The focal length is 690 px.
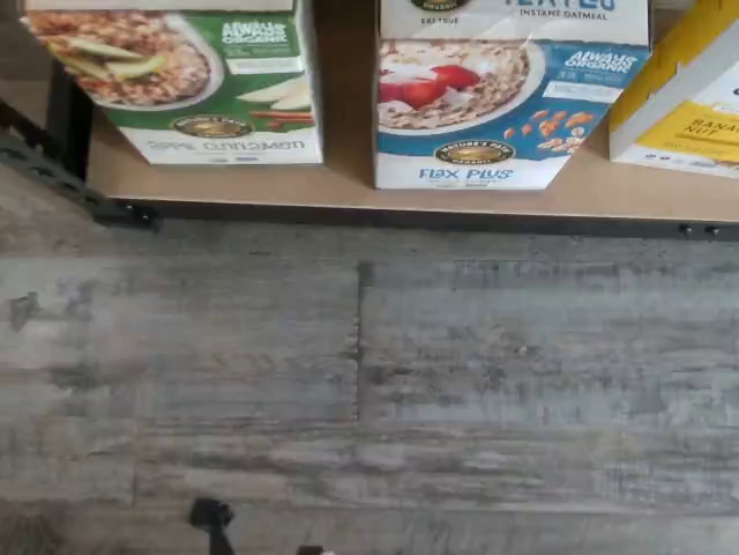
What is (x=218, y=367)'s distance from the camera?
57.9cm

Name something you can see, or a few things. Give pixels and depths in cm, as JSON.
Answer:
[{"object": "yellow-and-white box", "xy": [693, 93], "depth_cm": 38.9}, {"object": "bottom shelf", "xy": [348, 193], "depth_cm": 51.5}, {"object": "green box", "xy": [173, 81], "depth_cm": 36.8}]

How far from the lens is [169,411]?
0.575 meters

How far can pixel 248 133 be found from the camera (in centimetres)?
44.1

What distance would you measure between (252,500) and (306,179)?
26.2 centimetres

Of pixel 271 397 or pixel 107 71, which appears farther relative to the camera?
pixel 271 397

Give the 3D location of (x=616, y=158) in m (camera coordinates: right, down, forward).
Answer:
(0.173, -0.096, 0.512)

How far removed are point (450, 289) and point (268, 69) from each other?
10.97 inches

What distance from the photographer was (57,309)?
0.585 metres

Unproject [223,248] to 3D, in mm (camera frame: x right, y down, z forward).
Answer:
(-132, -36, 591)

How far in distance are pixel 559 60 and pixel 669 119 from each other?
0.446ft

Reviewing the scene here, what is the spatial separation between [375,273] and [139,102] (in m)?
0.251

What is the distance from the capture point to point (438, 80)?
1.136ft

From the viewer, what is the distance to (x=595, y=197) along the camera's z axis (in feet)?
1.698

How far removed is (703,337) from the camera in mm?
581

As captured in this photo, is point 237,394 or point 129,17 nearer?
point 129,17

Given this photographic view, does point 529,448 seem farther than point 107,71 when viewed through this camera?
Yes

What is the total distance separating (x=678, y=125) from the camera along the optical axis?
431mm
